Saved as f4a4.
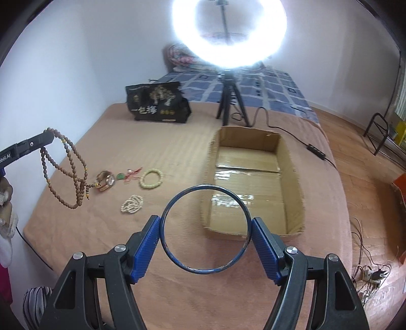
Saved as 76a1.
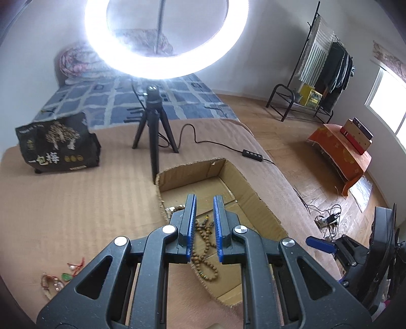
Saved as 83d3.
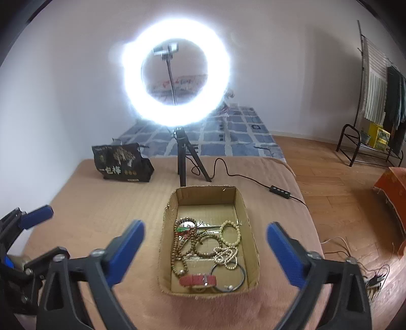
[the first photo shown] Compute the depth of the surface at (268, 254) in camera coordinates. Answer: About 7.3 centimetres.
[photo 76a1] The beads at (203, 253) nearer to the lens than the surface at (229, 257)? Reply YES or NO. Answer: NO.
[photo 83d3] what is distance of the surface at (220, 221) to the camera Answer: Its depth is about 37.7 centimetres.
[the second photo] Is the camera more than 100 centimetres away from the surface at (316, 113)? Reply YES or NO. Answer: YES.
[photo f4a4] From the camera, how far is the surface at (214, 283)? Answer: It's about 21.7 centimetres away.
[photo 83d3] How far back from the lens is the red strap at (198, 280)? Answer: 21.3 centimetres, roughly.
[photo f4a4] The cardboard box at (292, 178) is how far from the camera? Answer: Roughly 28.2 centimetres from the viewpoint.
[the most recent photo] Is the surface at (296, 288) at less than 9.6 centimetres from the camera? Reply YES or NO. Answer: NO.
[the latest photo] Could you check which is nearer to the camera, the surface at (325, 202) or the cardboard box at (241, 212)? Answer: The cardboard box at (241, 212) is nearer.
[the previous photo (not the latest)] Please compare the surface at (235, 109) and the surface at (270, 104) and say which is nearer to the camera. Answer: That would be the surface at (235, 109).
